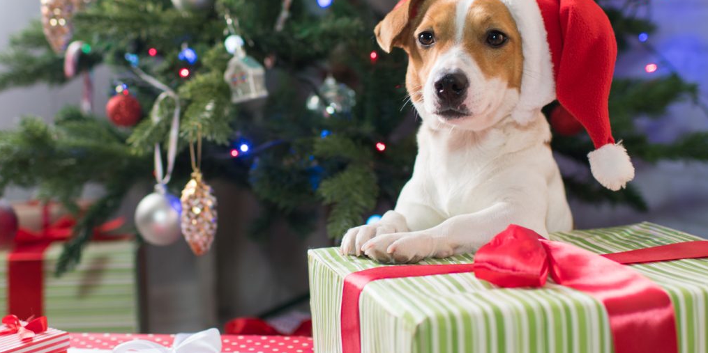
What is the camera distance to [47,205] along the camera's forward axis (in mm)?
1589

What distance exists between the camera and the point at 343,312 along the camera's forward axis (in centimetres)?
78

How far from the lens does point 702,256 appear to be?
2.68 ft

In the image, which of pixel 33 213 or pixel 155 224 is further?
pixel 33 213

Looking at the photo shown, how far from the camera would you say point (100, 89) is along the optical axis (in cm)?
188

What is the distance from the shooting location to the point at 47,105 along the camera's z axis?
6.12ft

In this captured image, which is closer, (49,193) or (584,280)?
(584,280)

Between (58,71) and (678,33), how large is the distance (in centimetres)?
142

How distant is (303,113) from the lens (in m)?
1.49

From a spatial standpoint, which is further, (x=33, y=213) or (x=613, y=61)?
(x=33, y=213)

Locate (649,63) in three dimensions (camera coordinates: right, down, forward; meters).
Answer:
(0.70, -0.27, 1.75)

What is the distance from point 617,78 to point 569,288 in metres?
0.93

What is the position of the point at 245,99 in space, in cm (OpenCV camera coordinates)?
(-18, -13, 123)

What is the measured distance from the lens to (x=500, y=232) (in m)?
0.84

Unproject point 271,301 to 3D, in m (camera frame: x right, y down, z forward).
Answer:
(-0.23, 0.35, 2.08)

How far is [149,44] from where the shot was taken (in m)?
1.44

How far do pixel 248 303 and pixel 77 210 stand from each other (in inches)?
26.5

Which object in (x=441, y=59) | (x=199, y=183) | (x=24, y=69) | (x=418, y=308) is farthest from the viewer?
(x=24, y=69)

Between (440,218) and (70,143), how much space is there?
800 millimetres

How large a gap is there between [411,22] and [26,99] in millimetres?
1274

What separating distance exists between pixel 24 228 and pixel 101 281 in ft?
0.94

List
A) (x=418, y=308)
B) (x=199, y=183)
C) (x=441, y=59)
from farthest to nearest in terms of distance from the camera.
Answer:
(x=199, y=183), (x=441, y=59), (x=418, y=308)

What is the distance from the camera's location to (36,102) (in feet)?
6.08
